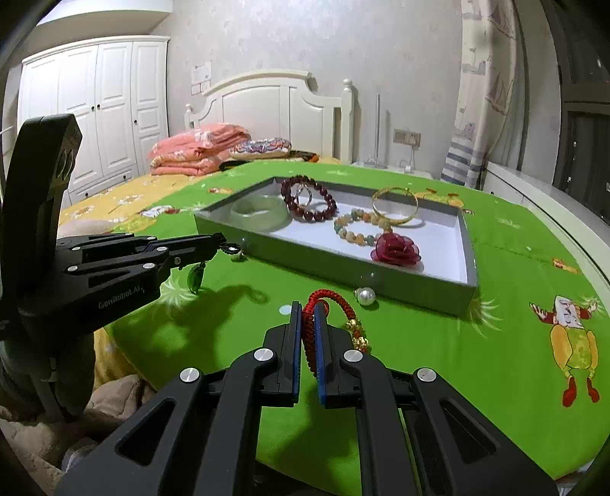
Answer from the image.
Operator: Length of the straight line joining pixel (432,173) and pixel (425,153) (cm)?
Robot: Straight line: 13.2 cm.
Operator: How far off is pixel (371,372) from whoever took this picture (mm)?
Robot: Roughly 65 mm.
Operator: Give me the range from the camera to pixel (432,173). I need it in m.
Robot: Looks like 1.294 m.
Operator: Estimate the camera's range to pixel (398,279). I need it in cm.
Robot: I'd estimate 16.5 cm.
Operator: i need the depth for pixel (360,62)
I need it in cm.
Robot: 110.9 cm or so.
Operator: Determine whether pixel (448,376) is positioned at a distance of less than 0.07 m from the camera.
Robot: No.
